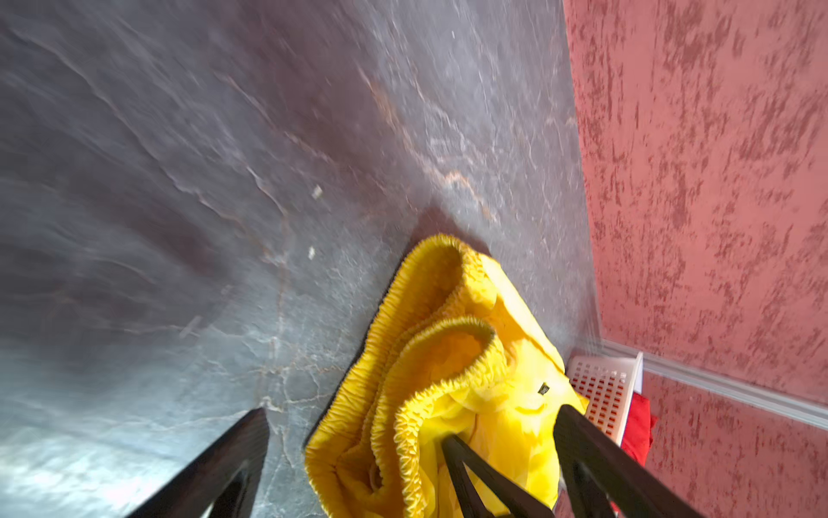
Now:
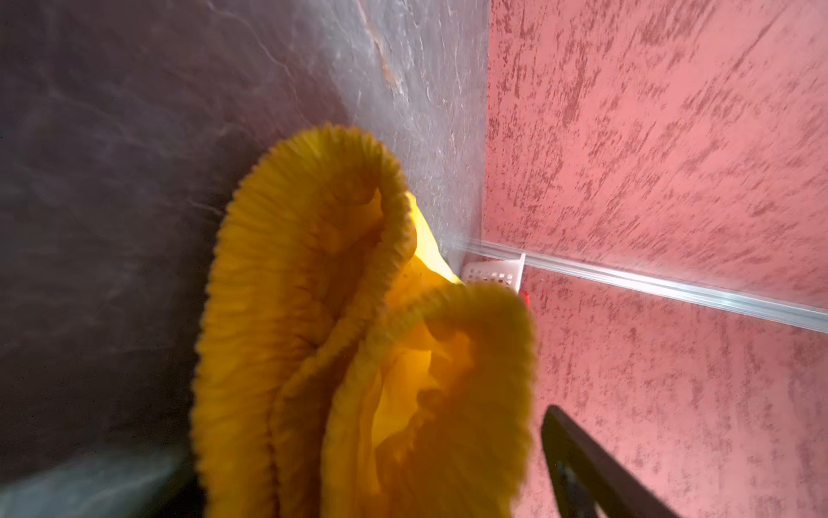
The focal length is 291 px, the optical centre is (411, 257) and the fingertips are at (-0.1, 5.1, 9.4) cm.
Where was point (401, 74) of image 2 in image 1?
[495, 211]
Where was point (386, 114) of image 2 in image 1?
[484, 233]
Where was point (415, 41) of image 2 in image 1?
[505, 192]
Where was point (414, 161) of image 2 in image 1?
[505, 259]
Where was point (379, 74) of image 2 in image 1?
[480, 214]
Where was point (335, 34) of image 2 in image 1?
[457, 203]
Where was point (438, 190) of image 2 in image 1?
[531, 280]
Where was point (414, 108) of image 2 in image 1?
[505, 227]
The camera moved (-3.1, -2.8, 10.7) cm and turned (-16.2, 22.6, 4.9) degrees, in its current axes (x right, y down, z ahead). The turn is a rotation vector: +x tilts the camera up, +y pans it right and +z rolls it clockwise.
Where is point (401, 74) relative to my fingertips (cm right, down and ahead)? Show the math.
Same point in image 1: (495, 211)
Lens distortion: small, but non-square pixels can throw off triangulation
Estimated depth ≈ 16.4 cm
Right of the camera ≈ -0.5 cm
Down from the camera ≈ -9.6 cm
Offset = (right, down, depth) − fingertips = (-0.5, -9.6, 16.4) − (-0.1, 5.1, 9.4) = (-0.4, -14.7, 7.0) cm
Between the fingers? no
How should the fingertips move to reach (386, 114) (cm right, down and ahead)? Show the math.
Same point in image 1: (484, 233)
Lens distortion: small, but non-square pixels can throw off triangulation
Estimated depth ≈ 15.5 cm
Right of the camera ≈ -1.3 cm
Down from the camera ≈ -7.1 cm
Offset = (right, down, depth) − fingertips = (-1.3, -7.1, 15.5) − (-0.1, 5.1, 9.4) = (-1.2, -12.2, 6.1) cm
Between the fingers? no
